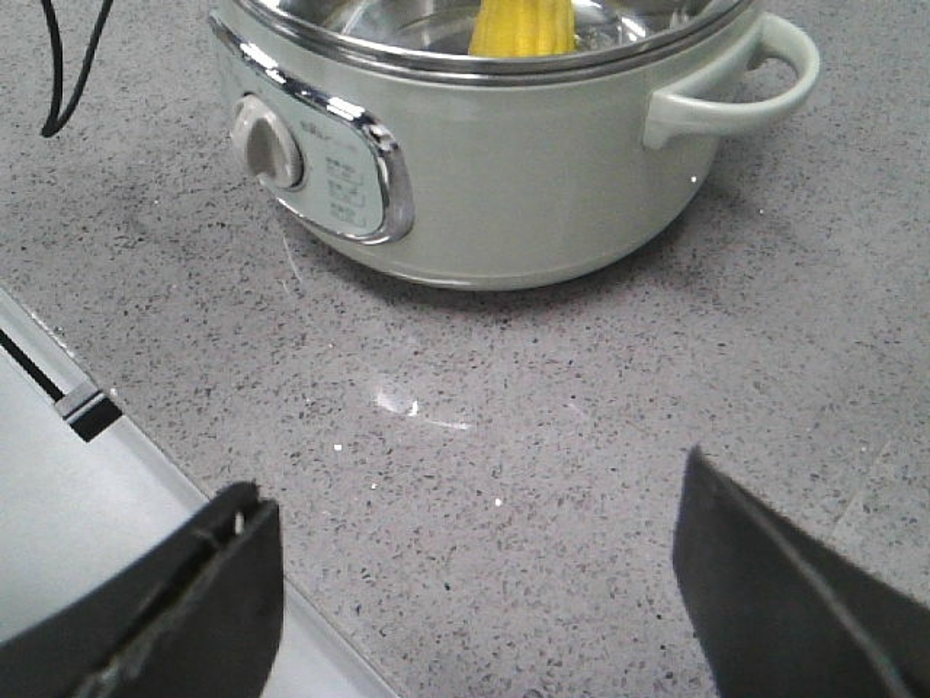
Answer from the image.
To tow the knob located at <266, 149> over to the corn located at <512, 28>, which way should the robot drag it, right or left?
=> Right.
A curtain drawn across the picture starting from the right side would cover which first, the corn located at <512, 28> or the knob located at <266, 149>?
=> The corn.
